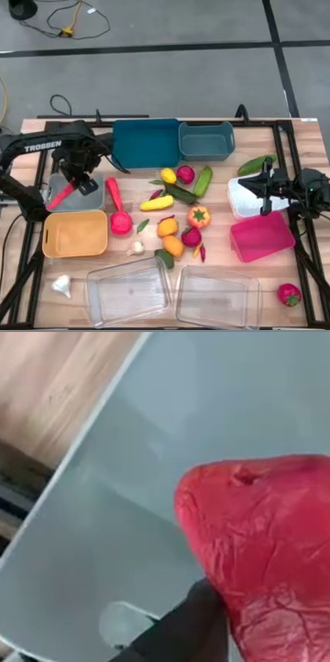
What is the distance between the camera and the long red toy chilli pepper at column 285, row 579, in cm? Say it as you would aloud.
Nine centimetres.
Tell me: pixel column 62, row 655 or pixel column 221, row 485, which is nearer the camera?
Pixel column 221, row 485.
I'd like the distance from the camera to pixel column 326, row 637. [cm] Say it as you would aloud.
Ten centimetres.
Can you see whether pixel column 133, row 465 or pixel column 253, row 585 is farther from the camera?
Pixel column 133, row 465.
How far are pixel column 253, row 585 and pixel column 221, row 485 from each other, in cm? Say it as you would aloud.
Two centimetres.
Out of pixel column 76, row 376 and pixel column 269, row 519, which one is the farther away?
Pixel column 76, row 376.
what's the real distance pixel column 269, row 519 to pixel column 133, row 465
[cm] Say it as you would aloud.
Twelve centimetres.
